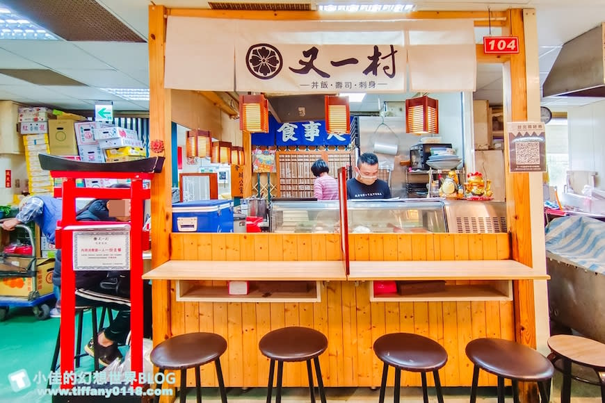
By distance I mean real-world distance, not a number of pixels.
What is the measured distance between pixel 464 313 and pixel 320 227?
4.49ft

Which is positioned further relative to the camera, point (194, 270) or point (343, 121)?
point (343, 121)

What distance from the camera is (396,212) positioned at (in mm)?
2662

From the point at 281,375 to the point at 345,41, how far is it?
8.08ft

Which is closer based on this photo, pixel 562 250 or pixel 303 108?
pixel 562 250

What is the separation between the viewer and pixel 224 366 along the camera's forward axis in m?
2.45

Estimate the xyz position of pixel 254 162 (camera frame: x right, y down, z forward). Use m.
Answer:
(-1.05, -0.84, 6.39)

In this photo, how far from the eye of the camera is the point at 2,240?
426 centimetres

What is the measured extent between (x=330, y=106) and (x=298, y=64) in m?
0.60

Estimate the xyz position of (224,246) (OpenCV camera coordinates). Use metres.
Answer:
(-0.64, 0.37, 2.43)

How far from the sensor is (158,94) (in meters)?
2.40

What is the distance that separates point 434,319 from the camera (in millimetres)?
2412

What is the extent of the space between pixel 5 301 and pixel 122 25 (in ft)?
12.8

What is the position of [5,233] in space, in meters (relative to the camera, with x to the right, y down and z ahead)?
(-4.33, 0.46, 4.29)

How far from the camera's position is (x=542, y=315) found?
238cm

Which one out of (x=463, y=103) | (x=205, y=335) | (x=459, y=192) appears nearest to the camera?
(x=205, y=335)

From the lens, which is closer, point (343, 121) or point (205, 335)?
point (205, 335)

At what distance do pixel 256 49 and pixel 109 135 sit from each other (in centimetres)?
403

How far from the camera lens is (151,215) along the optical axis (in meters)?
2.42

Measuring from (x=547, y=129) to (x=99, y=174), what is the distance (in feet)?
30.2

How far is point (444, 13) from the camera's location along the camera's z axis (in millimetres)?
2467

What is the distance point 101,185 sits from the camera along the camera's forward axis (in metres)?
5.05

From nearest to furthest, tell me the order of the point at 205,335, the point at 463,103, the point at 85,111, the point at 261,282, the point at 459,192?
the point at 205,335, the point at 261,282, the point at 459,192, the point at 463,103, the point at 85,111
